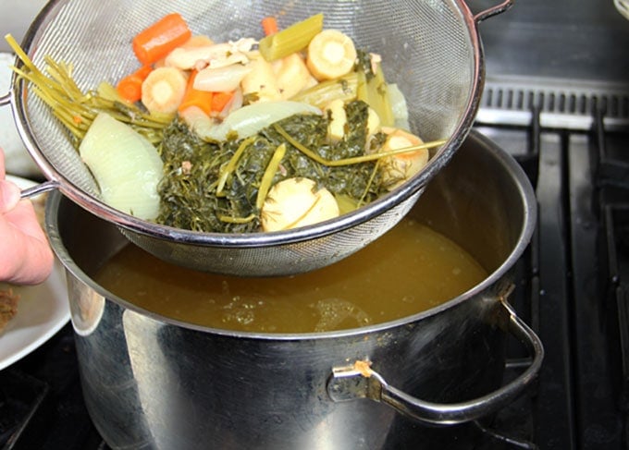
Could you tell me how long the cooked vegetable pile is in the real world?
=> Best guess, 223 mm.
